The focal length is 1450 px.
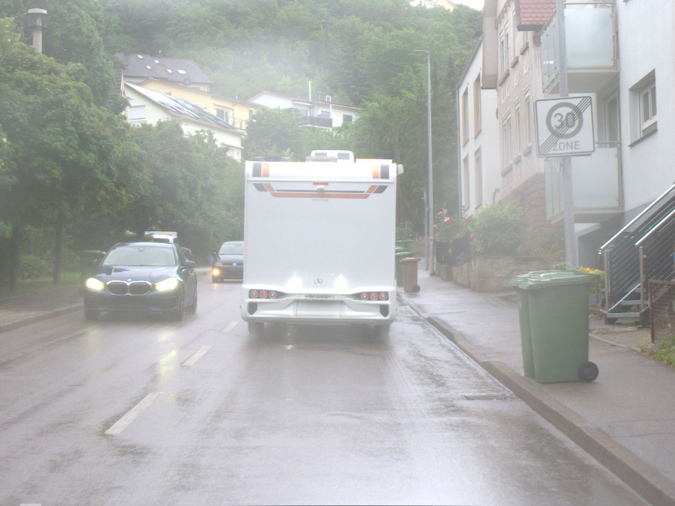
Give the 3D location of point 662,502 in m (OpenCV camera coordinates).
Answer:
(1.81, 1.38, 8.03)

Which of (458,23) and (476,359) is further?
(458,23)

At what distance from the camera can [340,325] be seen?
803 inches

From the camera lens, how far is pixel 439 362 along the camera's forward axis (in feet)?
58.2

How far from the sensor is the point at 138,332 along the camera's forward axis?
2306cm

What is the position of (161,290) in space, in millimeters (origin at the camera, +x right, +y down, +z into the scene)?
(-3243, 682, 26642)

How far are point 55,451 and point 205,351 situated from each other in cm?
949

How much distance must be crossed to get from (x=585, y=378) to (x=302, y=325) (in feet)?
23.4

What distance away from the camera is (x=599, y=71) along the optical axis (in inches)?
1103

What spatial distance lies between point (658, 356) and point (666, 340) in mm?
583

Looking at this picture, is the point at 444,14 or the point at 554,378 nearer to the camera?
the point at 554,378

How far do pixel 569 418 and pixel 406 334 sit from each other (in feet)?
29.4

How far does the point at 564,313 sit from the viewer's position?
1391 centimetres

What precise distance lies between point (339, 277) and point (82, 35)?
40982 mm

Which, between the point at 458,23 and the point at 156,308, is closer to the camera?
the point at 458,23

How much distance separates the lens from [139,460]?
31.7ft

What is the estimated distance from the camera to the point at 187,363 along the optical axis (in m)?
17.3

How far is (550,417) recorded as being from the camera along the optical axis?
12.4m

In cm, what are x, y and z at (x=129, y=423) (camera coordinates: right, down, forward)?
(-168, 137, 1170)

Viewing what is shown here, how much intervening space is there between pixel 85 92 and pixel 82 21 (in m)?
28.5

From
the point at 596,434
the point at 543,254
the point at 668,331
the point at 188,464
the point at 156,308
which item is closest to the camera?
the point at 188,464

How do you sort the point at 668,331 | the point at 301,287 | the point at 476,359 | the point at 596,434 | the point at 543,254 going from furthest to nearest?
the point at 543,254 → the point at 301,287 → the point at 476,359 → the point at 668,331 → the point at 596,434

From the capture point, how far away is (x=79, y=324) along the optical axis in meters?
25.4
